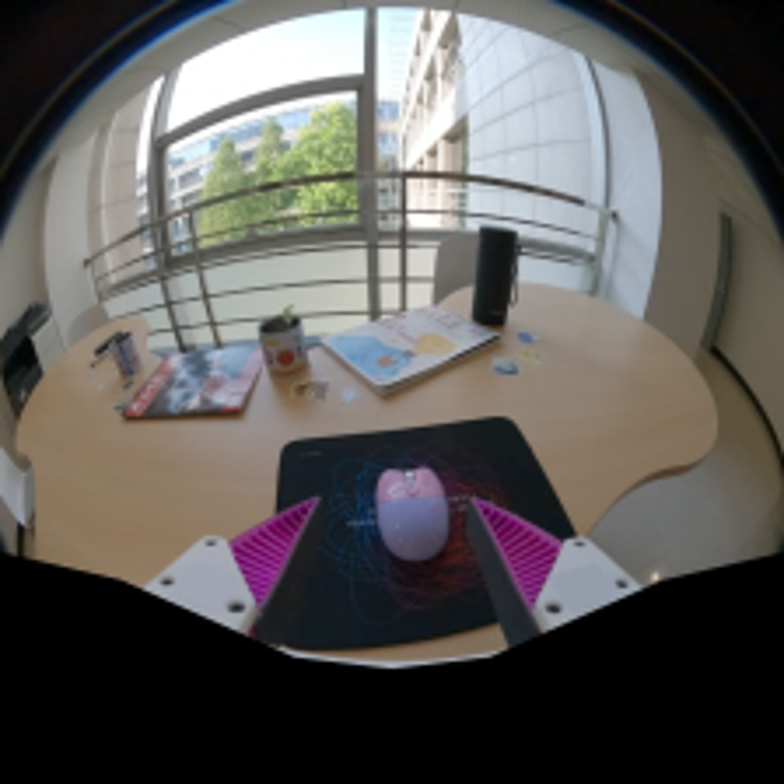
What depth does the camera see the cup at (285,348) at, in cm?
44.2
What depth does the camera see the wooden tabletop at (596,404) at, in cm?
41.8
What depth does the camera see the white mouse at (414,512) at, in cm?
24.7
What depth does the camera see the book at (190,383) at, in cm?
46.3
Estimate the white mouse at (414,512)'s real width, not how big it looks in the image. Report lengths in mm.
58
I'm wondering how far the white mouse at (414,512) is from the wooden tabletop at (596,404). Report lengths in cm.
36.6
